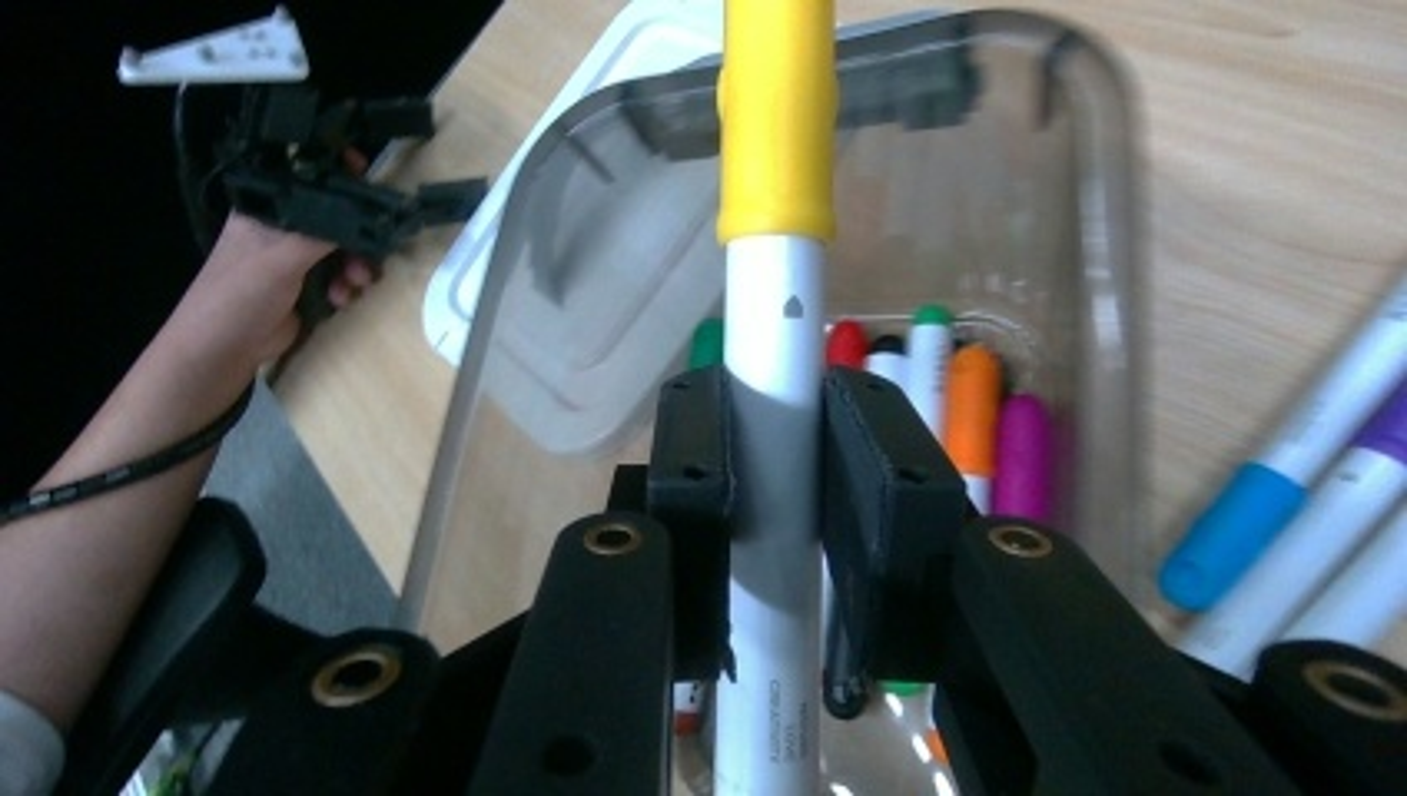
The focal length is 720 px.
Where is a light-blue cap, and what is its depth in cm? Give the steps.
Position in the image: (1252, 509)
Edge pixels: (1174, 604), (1280, 476)
Size in the image = √((1280 − 1174)² + (604 − 476)²) = 166 px
True size ≈ 4.7 cm
Distance = focal length × true size ÷ size in the image = 720 × 4.7 ÷ 166 = 20.4 cm
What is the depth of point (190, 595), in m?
0.42
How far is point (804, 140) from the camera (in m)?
0.10
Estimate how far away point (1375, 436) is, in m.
0.20
